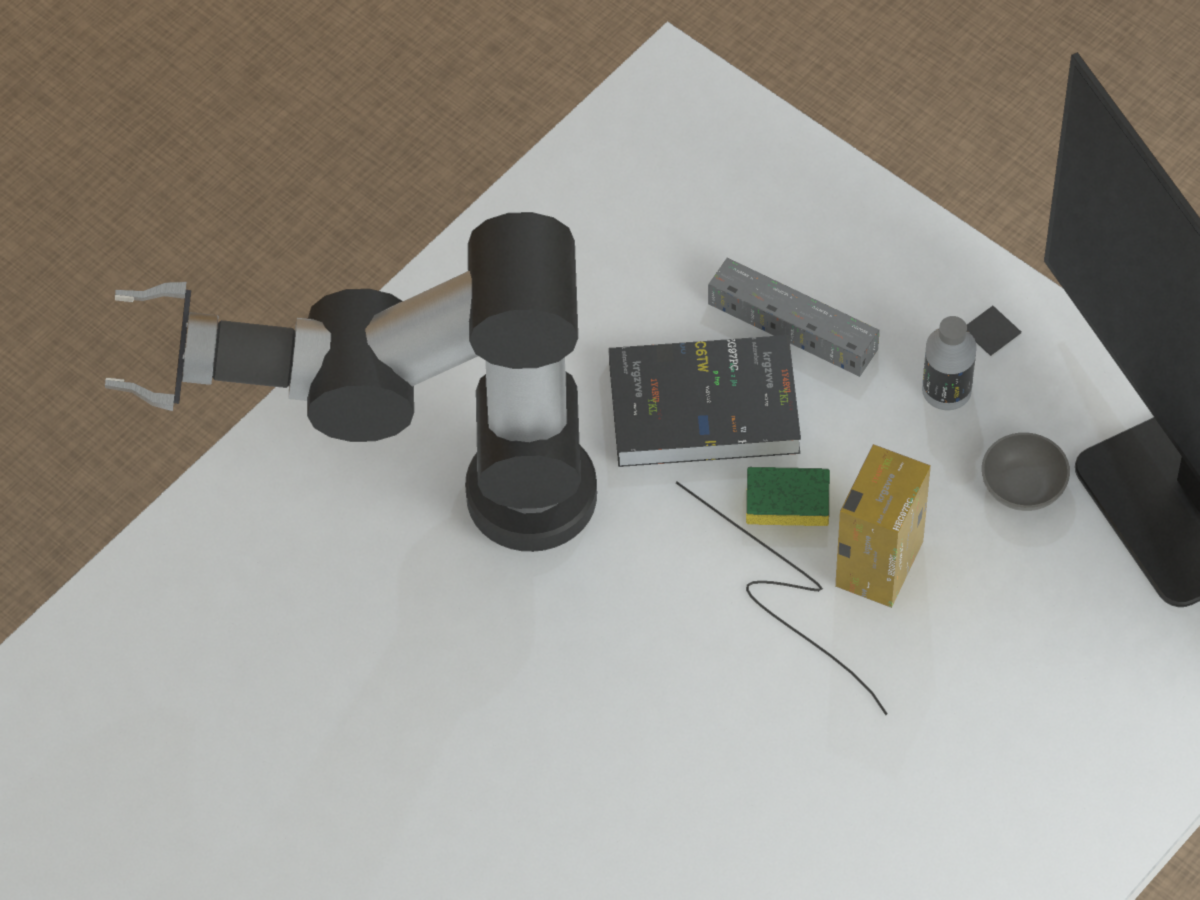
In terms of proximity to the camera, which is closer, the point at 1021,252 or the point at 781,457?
the point at 781,457

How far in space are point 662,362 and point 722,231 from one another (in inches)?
8.32

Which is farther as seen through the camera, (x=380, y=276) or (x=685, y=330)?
(x=380, y=276)

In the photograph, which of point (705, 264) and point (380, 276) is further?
point (380, 276)

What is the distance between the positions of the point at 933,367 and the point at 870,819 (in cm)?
52.4

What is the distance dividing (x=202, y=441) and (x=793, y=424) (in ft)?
3.690

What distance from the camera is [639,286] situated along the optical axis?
4570mm

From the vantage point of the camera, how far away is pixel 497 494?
430.5 cm

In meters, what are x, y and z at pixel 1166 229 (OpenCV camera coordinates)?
(0.577, -0.225, 4.117)

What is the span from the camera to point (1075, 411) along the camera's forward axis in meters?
4.471

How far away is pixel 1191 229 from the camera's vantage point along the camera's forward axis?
4058mm

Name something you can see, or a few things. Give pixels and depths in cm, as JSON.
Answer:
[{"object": "bowl", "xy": [1025, 471], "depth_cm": 442.7}, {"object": "tile", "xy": [992, 330], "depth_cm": 452.5}]

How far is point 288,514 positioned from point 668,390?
0.440 meters

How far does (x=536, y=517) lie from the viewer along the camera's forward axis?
4.371 metres

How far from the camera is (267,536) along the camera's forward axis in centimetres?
440.6

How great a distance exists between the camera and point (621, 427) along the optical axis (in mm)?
4435

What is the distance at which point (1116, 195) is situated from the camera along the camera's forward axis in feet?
13.786

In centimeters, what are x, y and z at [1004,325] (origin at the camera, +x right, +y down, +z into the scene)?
(45.3, -14.0, 452.9)
